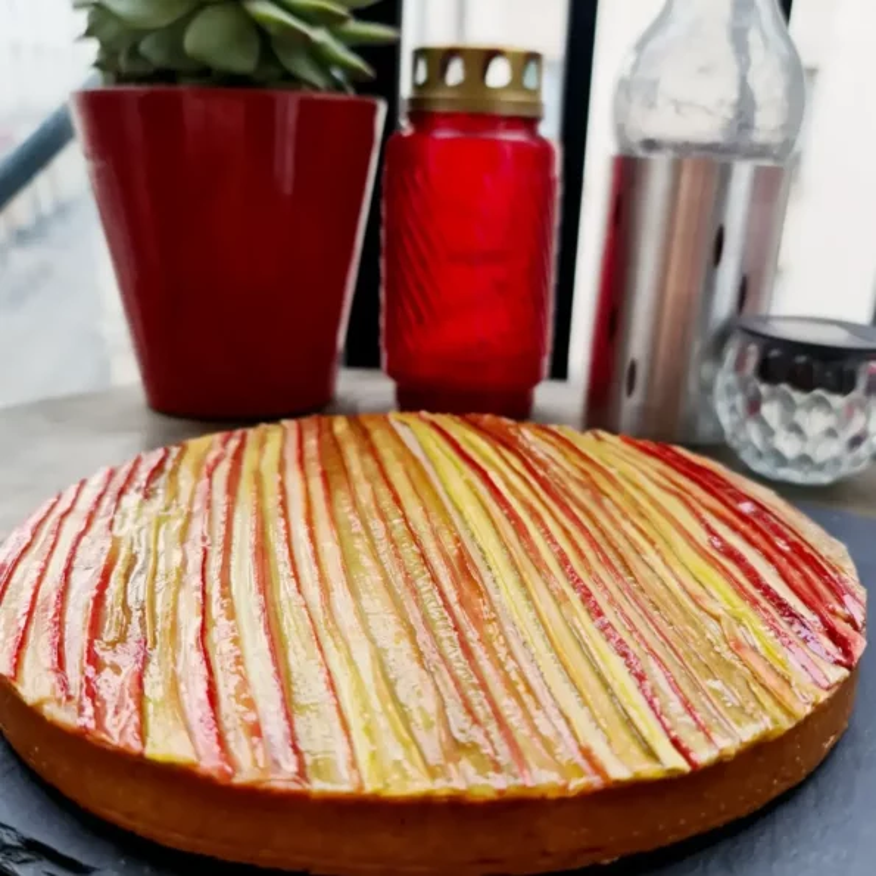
Operator: Does the silver metal canister at (679, 289) measure less than 9.7cm from side to side?
A. Yes B. No
Robot: A
Operator: Planning a pinch grasp on the red glass candle holder at (468, 245): how wide is it? Roughly is fine.
Robot: 6cm
Operator: Give me the depth of the gold candle lid at (477, 81).
A. 27cm B. 50cm C. 93cm
Robot: B
Operator: In the real world, how wide is the red ceramic flower pot at (233, 237)?
A. 11cm B. 7cm C. 28cm D. 18cm
Robot: A
Operator: What's the z-distance of the red glass candle holder at (468, 245) from the camera?
A. 53cm B. 27cm C. 196cm D. 102cm
Robot: A
Operator: Please estimate the real-world length of the silver metal canister at (679, 289), taking its longest visible dimension.
A. 10cm B. 5cm
Robot: A
